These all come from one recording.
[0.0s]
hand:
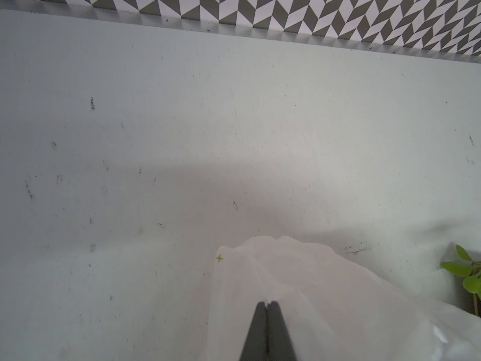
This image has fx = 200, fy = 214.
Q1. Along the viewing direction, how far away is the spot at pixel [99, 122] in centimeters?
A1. 22.3 cm

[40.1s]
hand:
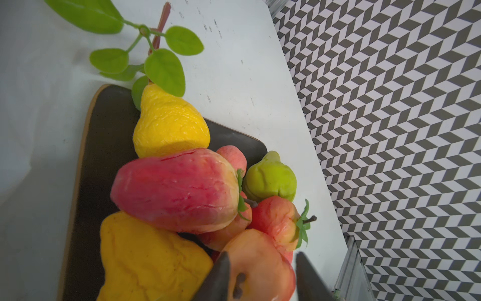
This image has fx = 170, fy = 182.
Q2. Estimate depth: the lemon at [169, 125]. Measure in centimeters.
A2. 12.4 cm

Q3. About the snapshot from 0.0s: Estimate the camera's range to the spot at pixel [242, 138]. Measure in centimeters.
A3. 24.7 cm

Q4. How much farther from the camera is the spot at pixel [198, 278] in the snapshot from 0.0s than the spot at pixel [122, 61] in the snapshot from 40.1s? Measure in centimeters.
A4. 6.7 cm

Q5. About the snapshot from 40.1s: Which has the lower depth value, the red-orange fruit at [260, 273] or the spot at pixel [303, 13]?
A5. The red-orange fruit at [260, 273]

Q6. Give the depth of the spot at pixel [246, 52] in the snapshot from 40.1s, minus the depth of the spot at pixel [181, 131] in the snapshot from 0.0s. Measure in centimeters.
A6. 10.9 cm

